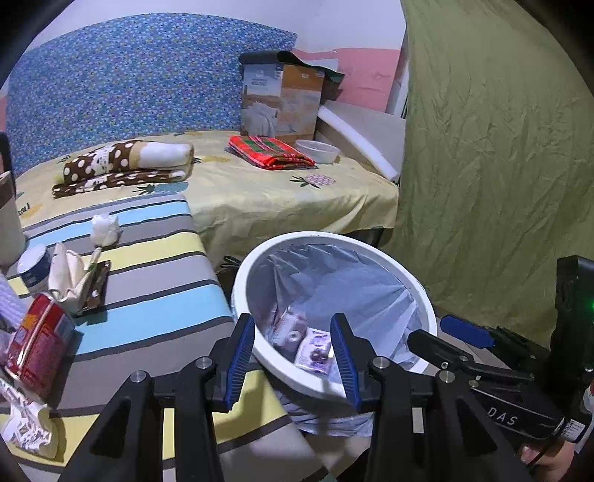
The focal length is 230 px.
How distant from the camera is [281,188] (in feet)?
2.145

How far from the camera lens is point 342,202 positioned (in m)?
0.735

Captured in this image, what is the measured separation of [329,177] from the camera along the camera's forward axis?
33.06 inches

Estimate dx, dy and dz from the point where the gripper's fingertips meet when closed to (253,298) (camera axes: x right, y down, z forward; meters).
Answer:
(-0.050, 0.013, 0.146)

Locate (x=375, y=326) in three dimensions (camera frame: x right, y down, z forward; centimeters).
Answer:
(12.0, 9.8, 31.5)

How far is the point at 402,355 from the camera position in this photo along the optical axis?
0.803 feet

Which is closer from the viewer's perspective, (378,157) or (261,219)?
(261,219)

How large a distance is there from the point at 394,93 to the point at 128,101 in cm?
142.4

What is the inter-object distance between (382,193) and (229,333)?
0.830 m

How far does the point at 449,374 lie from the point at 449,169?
966 millimetres

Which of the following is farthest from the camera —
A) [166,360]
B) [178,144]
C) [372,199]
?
[372,199]

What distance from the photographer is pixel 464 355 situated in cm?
10.5

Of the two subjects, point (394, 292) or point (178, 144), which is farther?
point (178, 144)

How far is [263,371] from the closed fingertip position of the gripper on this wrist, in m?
0.073

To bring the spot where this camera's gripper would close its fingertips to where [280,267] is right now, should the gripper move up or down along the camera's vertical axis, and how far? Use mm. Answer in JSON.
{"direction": "up", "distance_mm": 25}

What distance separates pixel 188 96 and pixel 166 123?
0.204 m

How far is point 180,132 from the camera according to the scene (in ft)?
3.578

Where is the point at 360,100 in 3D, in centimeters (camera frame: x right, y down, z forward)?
(36.9, -89.2, 100.7)

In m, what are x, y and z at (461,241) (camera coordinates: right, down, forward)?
(0.701, -0.080, 0.774)

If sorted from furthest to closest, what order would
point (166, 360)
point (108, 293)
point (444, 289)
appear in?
point (444, 289)
point (108, 293)
point (166, 360)

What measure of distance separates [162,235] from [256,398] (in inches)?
9.29

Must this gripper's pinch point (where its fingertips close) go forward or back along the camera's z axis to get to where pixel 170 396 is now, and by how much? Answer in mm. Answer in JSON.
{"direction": "back", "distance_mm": 69}

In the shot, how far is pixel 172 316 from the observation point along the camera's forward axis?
18.4 centimetres

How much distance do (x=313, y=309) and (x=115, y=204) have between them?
0.407m

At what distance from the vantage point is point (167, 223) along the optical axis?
29.4 cm

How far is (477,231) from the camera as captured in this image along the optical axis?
71.4 centimetres

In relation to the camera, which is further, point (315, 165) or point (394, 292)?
point (315, 165)
